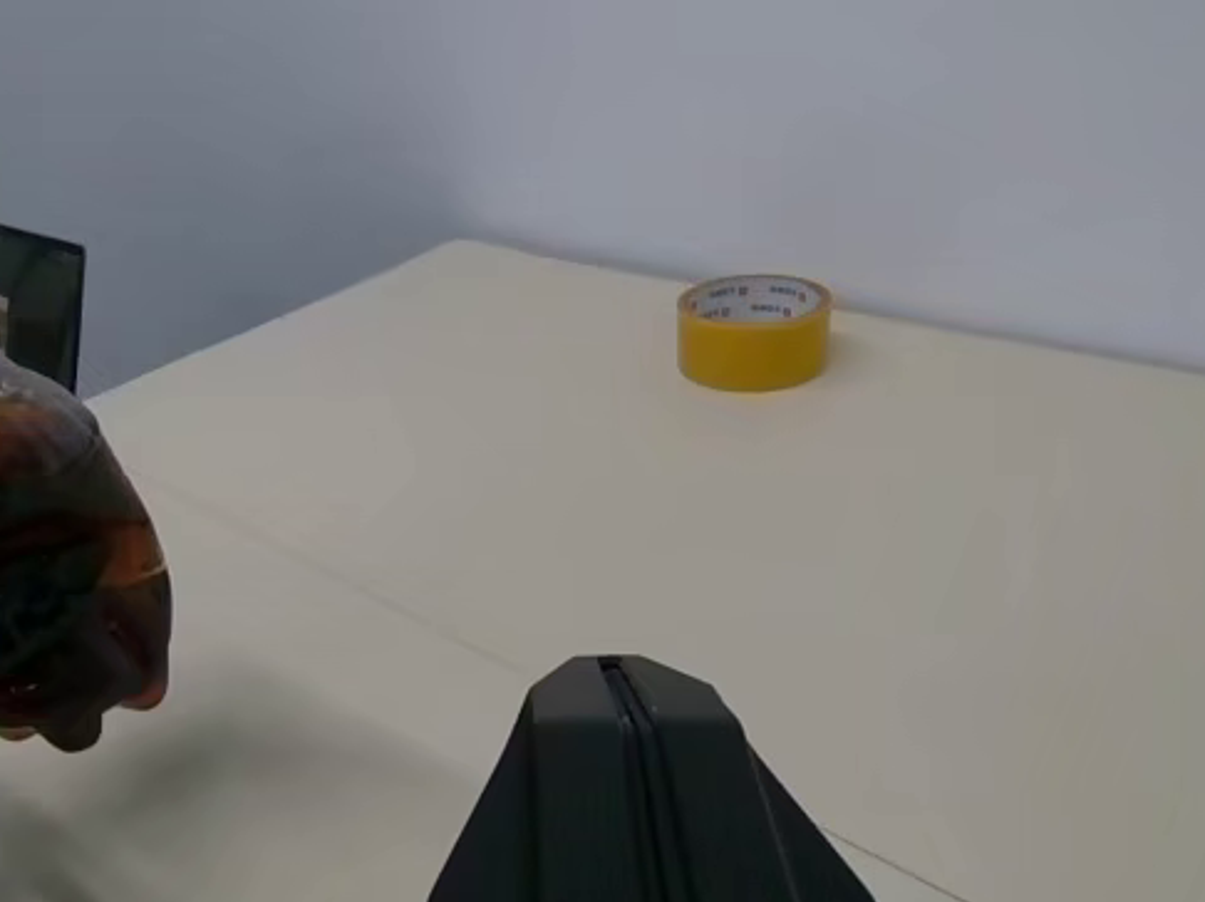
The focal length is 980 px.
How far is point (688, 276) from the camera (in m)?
0.705
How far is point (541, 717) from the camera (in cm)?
7.8
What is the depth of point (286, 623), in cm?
42.3
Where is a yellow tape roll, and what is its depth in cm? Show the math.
Position in the image: (752, 333)
Edge pixels: (680, 333), (826, 333)
Size in the image = 826 - 680 = 146 px
True size ≈ 8.1 cm
Distance from the camera = focal length * true size / size in the image = 980 * 8.1 / 146 = 54.4 cm
